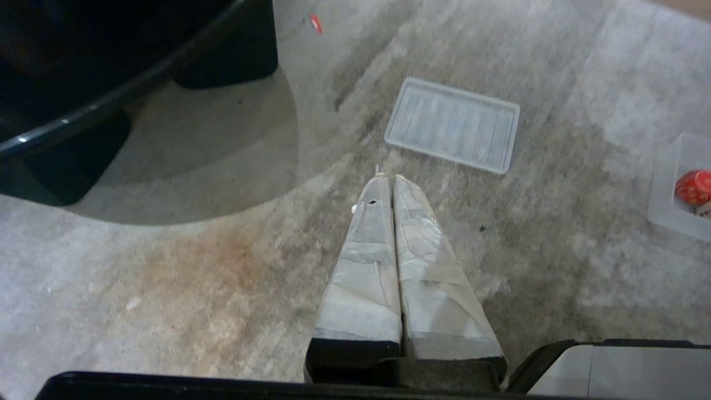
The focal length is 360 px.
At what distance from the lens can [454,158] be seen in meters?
0.77

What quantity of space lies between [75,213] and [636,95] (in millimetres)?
1266

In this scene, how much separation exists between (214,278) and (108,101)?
442mm

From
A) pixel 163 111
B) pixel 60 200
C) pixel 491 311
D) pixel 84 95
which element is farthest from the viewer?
pixel 163 111

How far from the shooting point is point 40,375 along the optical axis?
0.63m

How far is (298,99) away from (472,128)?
402 millimetres

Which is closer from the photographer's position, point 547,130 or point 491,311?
point 491,311

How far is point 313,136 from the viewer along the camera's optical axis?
2.617 feet

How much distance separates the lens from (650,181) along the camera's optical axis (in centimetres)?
73.2

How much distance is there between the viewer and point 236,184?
0.76 metres

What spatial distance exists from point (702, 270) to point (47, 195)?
1251 millimetres

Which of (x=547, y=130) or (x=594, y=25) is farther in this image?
(x=594, y=25)

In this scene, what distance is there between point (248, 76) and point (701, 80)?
1056 mm

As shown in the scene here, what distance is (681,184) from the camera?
70.0 cm

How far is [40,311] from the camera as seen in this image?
0.68 metres

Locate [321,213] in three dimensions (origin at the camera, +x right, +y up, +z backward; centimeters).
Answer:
(-6.8, -1.6, -72.9)

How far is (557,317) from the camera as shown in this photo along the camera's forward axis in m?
0.64

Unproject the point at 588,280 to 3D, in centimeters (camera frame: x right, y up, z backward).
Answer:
(43.5, -13.9, -66.4)

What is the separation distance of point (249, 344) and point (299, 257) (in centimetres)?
17.7

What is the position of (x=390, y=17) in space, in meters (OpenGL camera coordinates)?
(0.092, 0.492, -0.930)

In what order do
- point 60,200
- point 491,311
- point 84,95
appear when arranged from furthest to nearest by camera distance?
point 60,200 > point 491,311 > point 84,95

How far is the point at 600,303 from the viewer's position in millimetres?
647

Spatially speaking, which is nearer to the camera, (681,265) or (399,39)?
(681,265)
